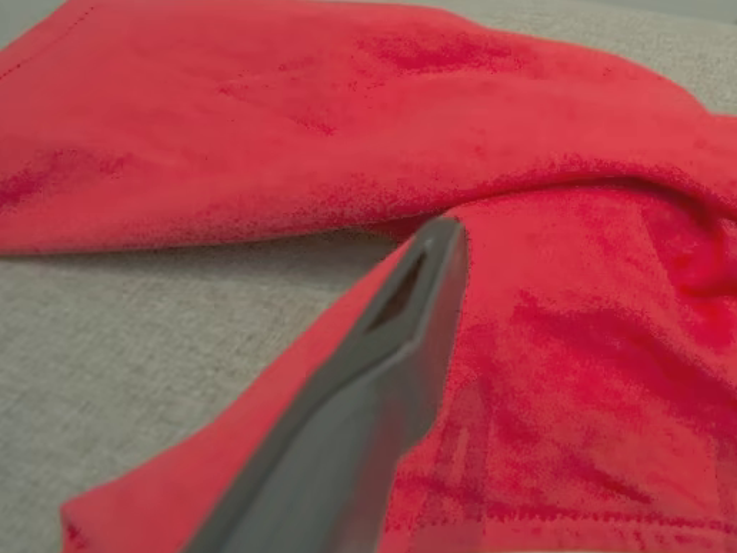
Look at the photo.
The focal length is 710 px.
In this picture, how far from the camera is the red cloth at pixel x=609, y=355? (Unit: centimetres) 13.1 cm
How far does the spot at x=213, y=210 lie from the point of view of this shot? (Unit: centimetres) 20.1 cm
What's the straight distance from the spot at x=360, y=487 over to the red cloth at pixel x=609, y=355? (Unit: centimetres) 7.1 cm
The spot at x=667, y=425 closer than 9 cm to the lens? no
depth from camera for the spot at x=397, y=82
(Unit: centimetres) 20.5 cm
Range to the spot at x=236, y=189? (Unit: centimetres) 20.0 cm
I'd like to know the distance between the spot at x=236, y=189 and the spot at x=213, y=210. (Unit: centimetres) 0.8 cm
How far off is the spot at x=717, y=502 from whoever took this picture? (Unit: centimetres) 12.0 cm
